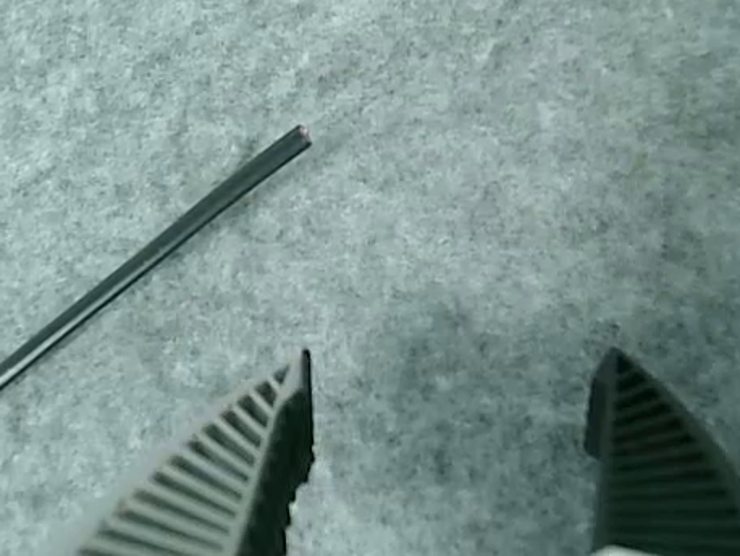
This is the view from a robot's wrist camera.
Seen from the camera, the surface at x=220, y=42 lies at a depth of 19.7 centimetres.
Comparing how far the surface at x=537, y=404 and the surface at x=273, y=97 are from the camera, the farther is the surface at x=273, y=97.
Along the camera's viewing axis, the surface at x=162, y=204 is 18.8 centimetres out.
In camera coordinates, the surface at x=322, y=2 has a depth of 19.3 centimetres.
The surface at x=302, y=115 has a depth from the camera of 18.5 centimetres.
The surface at x=322, y=259 appears at a camera distance of 17.3 centimetres.
